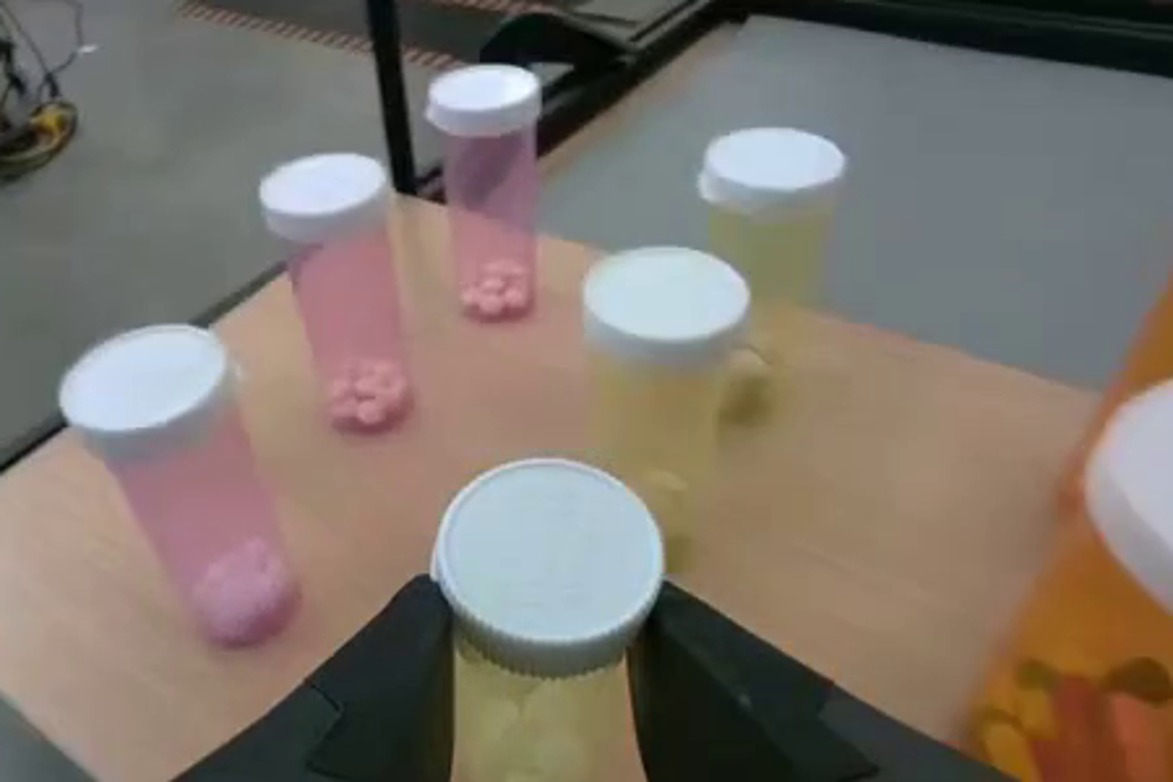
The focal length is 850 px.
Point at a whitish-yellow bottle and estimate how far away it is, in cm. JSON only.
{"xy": [548, 540], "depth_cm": 8.7}
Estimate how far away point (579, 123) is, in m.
0.386
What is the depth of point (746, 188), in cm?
15.0
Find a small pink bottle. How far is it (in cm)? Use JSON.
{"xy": [486, 97], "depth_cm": 18.6}
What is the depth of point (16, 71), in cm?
277.3
